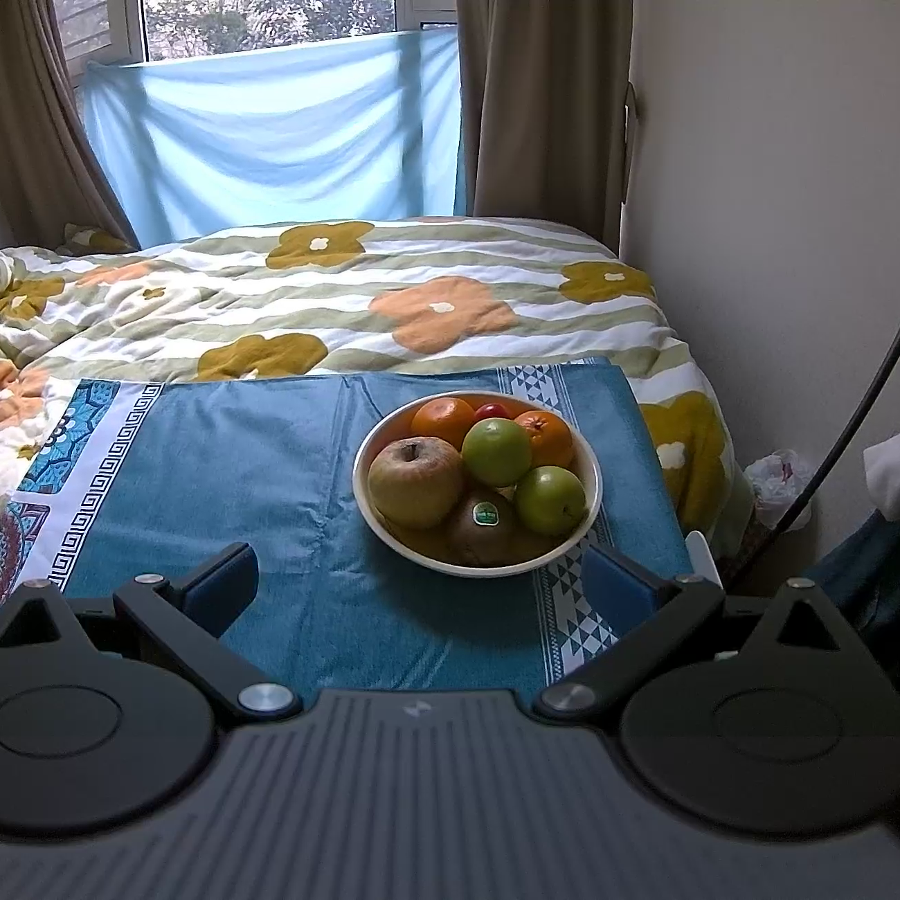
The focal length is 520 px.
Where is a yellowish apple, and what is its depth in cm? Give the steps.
Position in the image: (415, 480)
Opposite edges: (368, 493), (467, 474)
Size in the image = √((467 - 368)² + (493 - 474)²) = 101 px
Physical size ≈ 7.5 cm
Distance = focal length · physical size / size in the image = 520 · 7.5 / 101 = 38.6 cm
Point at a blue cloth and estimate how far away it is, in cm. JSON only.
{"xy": [269, 471], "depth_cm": 46.3}
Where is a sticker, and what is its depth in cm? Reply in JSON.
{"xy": [486, 514], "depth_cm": 36.5}
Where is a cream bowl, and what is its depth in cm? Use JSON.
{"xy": [590, 509], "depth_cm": 37.9}
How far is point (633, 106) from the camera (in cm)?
119.1
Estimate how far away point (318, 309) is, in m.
1.047
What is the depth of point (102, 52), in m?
1.163
